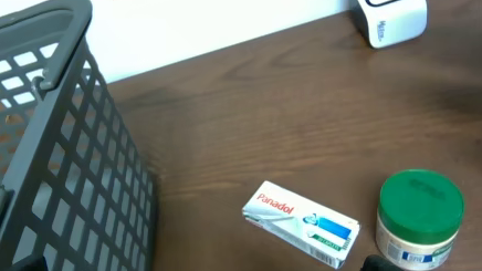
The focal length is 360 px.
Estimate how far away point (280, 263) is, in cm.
39.8
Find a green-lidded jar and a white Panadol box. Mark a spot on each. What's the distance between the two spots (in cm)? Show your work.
Green-lidded jar: pixel (420, 206), depth ≈ 30.8 cm
White Panadol box: pixel (301, 220), depth ≈ 39.2 cm
Gap across the image ≈ 8.6 cm
Depth gap = 39.2 − 30.8 = 8.4 cm
Distance = √(gap across the image² + depth gap²) = √(8.6² + 8.4²) = 12.0 cm
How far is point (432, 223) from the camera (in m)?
0.29
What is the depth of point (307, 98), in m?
0.55
